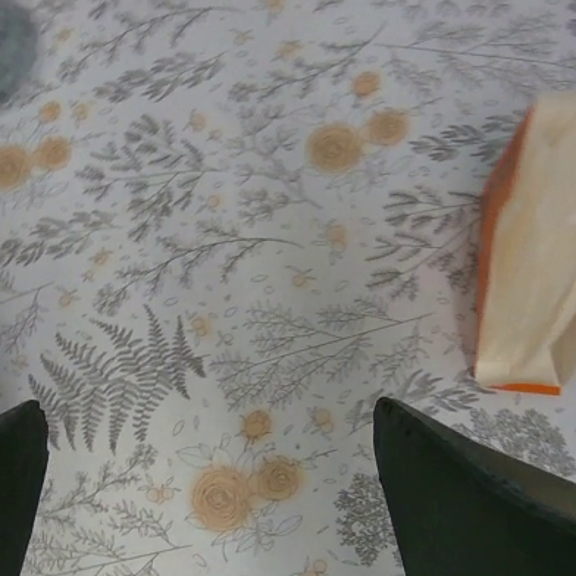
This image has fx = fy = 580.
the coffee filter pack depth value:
29 cm.
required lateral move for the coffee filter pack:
Right.
